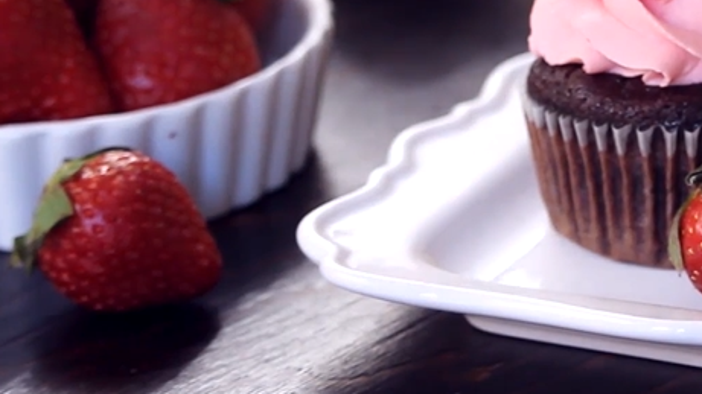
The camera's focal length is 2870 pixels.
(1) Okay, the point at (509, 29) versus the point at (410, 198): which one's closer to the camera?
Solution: the point at (410, 198)
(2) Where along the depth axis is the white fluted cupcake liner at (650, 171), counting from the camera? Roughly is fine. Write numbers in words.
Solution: sixty-three centimetres
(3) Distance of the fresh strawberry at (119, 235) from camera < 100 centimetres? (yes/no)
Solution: yes
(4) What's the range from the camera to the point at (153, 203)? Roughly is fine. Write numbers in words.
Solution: sixty-one centimetres
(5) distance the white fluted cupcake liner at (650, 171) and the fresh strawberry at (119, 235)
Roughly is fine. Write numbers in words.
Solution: twelve centimetres
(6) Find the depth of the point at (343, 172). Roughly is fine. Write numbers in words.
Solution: seventy centimetres
